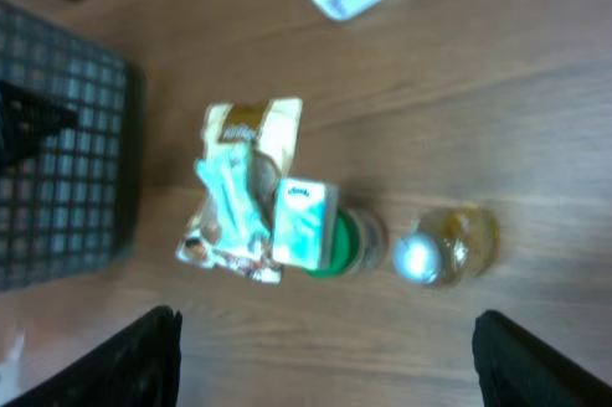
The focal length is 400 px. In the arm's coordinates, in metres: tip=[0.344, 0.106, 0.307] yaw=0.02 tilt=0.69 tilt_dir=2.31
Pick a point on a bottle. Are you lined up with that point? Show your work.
Bottle: at (445, 252)
Where the gripper would land if lowered straight down: (504, 242)
Offset right in the image ≈ -0.018 m
Offset up in the image ≈ 0.002 m
Image right, in the arm's axes = (cos(yaw), sin(yaw)) = (cos(0.02), sin(0.02)) = (1.000, 0.020)
Image up, in the arm's axes = (-sin(yaw), cos(yaw)) = (-0.020, 1.000)
Move = offset right × image right + offset up × image up = -0.018 × (1.000, 0.020) + 0.002 × (-0.020, 1.000) = (-0.018, 0.002) m
Goal = tip + move = (0.344, 0.106) + (-0.018, 0.002) = (0.326, 0.108) m
Distance to move = √((-0.018)² + 0.002²) = 0.018 m
Lined up (within 0.02 m)? 0.018 < 0.02, so yes
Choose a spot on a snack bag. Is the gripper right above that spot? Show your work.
Snack bag: at (248, 134)
Where the gripper would land if lowered straight down: (504, 242)
Offset right in the image ≈ -0.298 m
Offset up in the image ≈ 0.124 m
Image right, in the arm's axes = (cos(yaw), sin(yaw)) = (cos(0.02), sin(0.02)) = (1.000, 0.020)
Image up, in the arm's axes = (-sin(yaw), cos(yaw)) = (-0.020, 1.000)
Move = offset right × image right + offset up × image up = -0.298 × (1.000, 0.020) + 0.124 × (-0.020, 1.000) = (-0.300, 0.118) m
Goal = tip + move = (0.344, 0.106) + (-0.300, 0.118) = (0.044, 0.224) m
Distance to move = √((-0.300)² + 0.118²) = 0.322 m
Lined up (within 0.02 m)? 0.322 ≥ 0.02, so no
